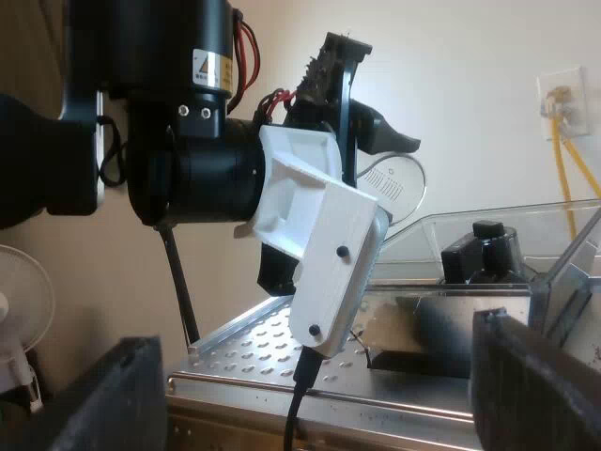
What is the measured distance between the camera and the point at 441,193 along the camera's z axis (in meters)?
1.13

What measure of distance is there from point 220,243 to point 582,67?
959mm

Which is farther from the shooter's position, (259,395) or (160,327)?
(160,327)

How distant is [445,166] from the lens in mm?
1111

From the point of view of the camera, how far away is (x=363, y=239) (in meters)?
0.27

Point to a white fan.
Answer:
(19, 310)

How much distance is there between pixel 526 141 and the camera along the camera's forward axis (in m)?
1.01

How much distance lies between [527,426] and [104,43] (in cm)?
24.0

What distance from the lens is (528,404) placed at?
0.09m

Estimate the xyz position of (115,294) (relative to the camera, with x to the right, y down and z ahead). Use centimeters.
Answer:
(-67.3, 20.2, 200.3)

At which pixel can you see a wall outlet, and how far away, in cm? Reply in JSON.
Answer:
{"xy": [562, 94], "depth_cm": 96.3}

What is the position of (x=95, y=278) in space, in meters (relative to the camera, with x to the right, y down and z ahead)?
(-0.757, 0.150, 2.048)

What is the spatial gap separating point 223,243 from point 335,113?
1.24m

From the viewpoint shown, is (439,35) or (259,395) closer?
(259,395)

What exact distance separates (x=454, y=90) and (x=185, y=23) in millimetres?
886

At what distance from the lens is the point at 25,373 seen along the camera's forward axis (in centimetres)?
204.3

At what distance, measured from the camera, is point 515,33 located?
98.1 cm

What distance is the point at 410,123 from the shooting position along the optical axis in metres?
1.13

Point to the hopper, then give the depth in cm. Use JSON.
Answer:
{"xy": [506, 225], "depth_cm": 39.7}

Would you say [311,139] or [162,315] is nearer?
[311,139]

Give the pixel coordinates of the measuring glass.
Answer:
(398, 187)
